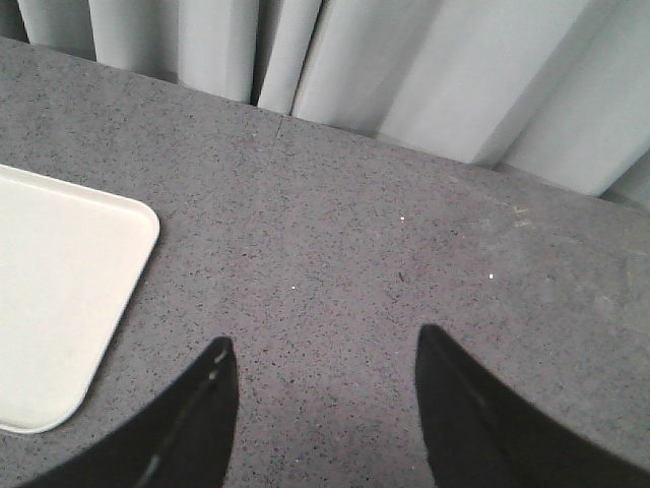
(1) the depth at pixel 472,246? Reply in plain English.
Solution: I'd estimate 559 mm.
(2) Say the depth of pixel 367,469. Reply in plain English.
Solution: Close to 405 mm.
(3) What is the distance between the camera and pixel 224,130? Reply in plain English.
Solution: 581 mm from the camera.
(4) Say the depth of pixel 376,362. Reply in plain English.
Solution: It's about 458 mm away.
